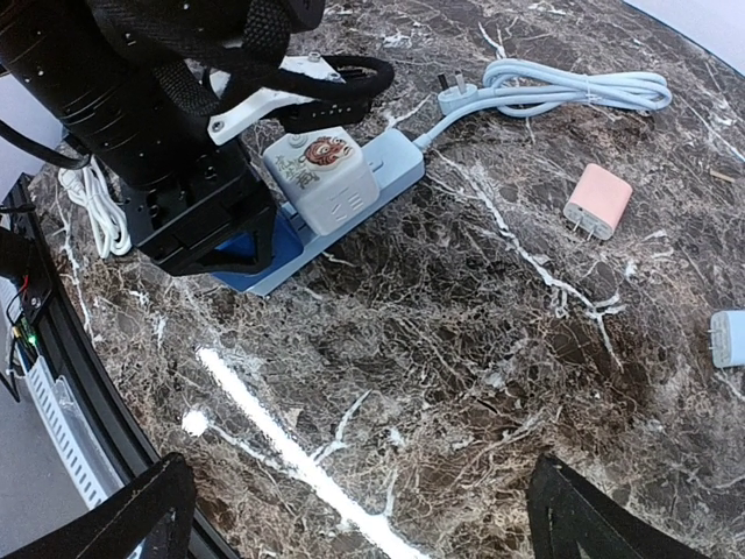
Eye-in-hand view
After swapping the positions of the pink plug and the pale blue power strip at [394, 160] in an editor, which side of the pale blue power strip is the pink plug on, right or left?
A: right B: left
B
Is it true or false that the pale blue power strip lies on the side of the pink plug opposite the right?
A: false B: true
B
